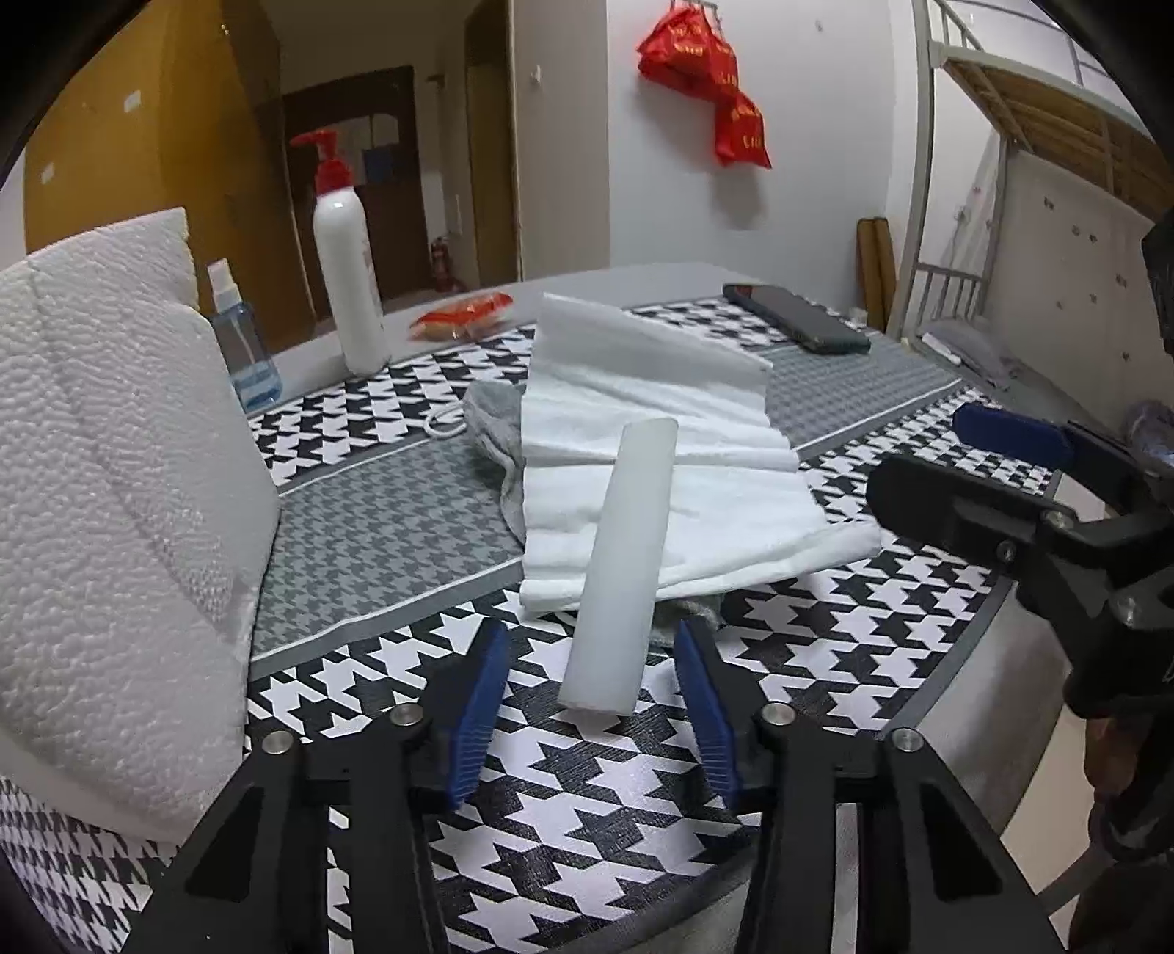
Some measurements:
The foam tube at pixel (x=624, y=566) lies at roughly fourteen centimetres from the camera.
The distance from the grey cloth at pixel (x=492, y=419) to the houndstooth table at pixel (x=632, y=808) is sixteen centimetres.
From where the picture was taken, the houndstooth table at pixel (x=632, y=808) is about ten centimetres away.
The camera's distance to the grey cloth at pixel (x=492, y=419) comes out to twenty centimetres.
The true width of the foam tube at pixel (x=624, y=566) is two centimetres.
